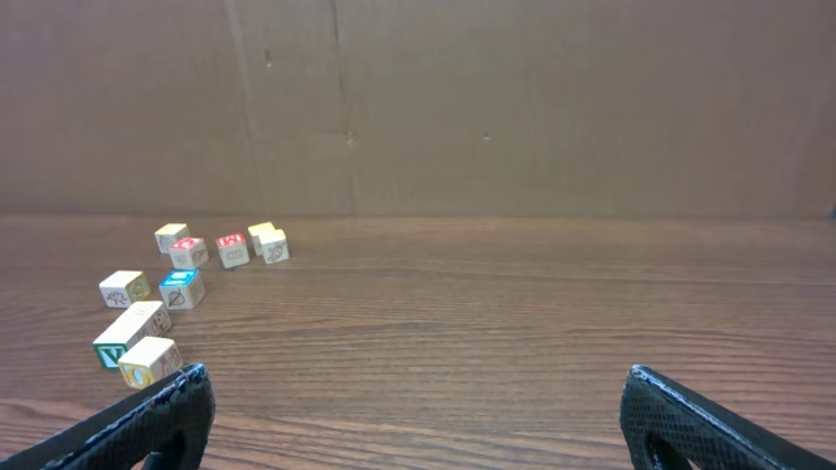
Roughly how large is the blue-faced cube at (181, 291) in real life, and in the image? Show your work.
Physical size ~ 4.1 cm
Edges: (180, 270), (183, 309)
Apparent size = sqrt((183 - 180)**2 + (309 - 270)**2) = 39 px
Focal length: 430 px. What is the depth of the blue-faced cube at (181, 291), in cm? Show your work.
Distance from the camera = focal length * physical size / apparent size = 430 * 4.1 / 39 = 45.2 cm
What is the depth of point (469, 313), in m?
0.41
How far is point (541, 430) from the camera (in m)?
0.29
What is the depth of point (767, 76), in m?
0.50
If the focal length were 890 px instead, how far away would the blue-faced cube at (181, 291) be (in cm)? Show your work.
Distance from the camera = focal length * physical size / apparent size = 890 * 4.1 / 39 = 93.6 cm
